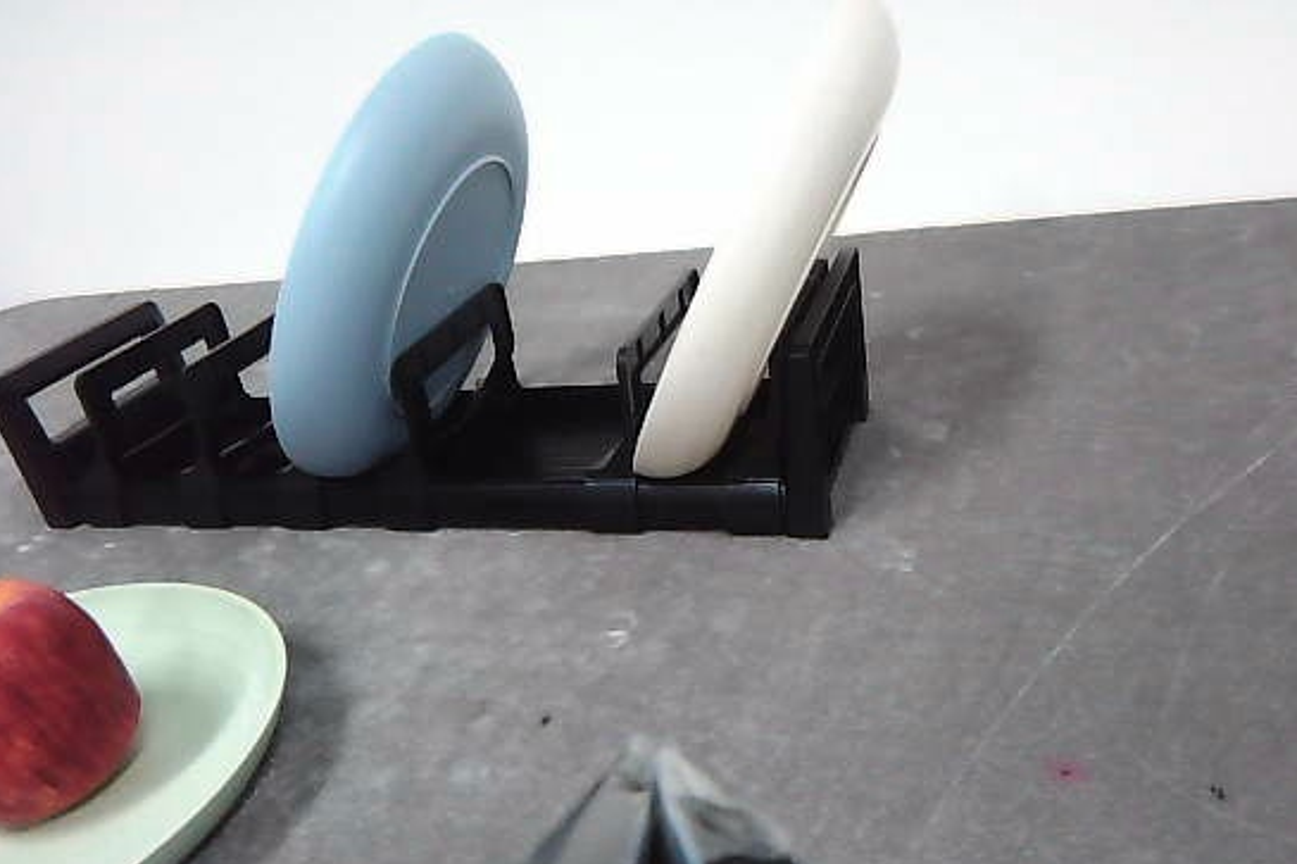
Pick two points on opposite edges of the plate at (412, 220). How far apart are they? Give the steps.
True size ≈ 18.3 cm
Edges: (295, 465), (496, 62)
Apparent size = √((496 − 295)² + (465 − 62)²) = 450 px
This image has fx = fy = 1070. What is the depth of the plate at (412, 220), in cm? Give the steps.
Distance from the camera = focal length × true size / apparent size = 1070 × 18.3 / 450 = 43.5 cm
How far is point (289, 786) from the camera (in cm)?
34.5
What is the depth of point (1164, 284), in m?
0.573
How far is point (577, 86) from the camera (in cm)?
74.9
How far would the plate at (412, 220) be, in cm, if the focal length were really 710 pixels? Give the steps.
Distance from the camera = focal length × true size / apparent size = 710 × 18.3 / 450 = 28.9 cm
